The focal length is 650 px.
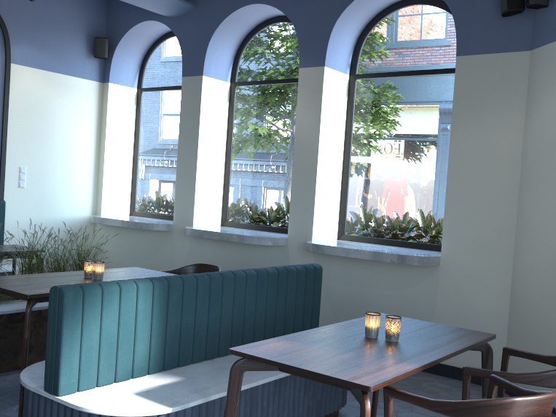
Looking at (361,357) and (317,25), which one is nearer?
(361,357)

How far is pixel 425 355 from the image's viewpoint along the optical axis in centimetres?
295

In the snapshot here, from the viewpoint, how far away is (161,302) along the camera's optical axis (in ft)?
11.1

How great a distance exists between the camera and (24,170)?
289 inches

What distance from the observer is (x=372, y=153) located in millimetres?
6464

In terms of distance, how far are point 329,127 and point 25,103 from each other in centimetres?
354

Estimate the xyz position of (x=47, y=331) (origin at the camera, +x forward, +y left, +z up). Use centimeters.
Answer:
(295, 107, -57)

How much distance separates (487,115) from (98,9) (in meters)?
5.10

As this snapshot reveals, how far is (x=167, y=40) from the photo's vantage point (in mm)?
8211

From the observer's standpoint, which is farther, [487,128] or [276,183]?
[276,183]

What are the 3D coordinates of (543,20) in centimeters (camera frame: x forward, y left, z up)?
(496, -200, 142)

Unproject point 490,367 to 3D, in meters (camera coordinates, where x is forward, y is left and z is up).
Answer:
(3.55, -1.15, -0.86)

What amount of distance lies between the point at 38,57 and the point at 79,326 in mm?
5331

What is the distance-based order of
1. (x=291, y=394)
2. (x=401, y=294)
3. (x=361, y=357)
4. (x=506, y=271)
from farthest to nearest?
1. (x=401, y=294)
2. (x=506, y=271)
3. (x=291, y=394)
4. (x=361, y=357)

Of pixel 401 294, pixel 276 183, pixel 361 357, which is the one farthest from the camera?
pixel 276 183

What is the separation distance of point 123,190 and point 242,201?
6.24 ft

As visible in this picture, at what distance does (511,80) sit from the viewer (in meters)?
5.20

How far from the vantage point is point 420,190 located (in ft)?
20.2

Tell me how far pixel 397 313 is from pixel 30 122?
465cm

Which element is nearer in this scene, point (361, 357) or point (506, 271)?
point (361, 357)

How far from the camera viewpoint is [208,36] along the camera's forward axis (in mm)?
7121

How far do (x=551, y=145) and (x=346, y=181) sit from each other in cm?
226

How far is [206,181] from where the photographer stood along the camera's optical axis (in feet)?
24.1
